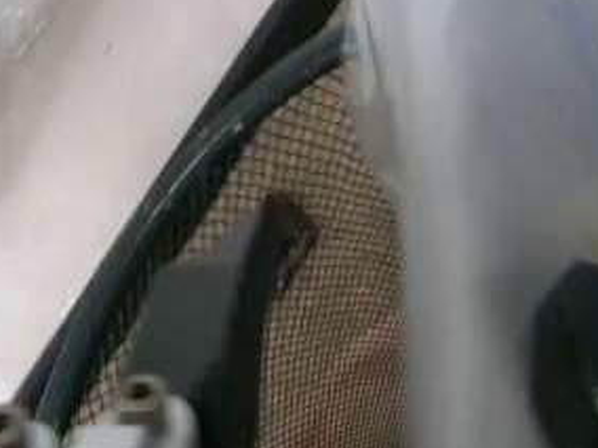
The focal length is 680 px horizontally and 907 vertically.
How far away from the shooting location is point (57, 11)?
1.276 feet

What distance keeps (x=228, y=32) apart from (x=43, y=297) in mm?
185

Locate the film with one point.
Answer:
(491, 299)

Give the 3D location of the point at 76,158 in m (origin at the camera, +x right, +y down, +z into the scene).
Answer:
(-0.139, -0.030, 0.436)

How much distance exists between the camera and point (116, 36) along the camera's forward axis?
0.42m

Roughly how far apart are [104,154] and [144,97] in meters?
0.04

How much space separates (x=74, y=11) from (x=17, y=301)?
14.6 centimetres

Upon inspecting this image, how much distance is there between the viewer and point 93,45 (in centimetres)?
41.4

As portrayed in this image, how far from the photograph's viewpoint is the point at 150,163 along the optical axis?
0.48 meters

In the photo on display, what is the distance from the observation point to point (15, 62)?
1.249 ft

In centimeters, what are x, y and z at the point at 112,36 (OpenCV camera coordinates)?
(-11.3, -8.5, 42.2)

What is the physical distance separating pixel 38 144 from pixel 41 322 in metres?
0.10

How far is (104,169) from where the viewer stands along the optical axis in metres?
0.45

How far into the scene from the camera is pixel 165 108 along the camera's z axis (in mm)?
472

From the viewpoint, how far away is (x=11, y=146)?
0.40 meters
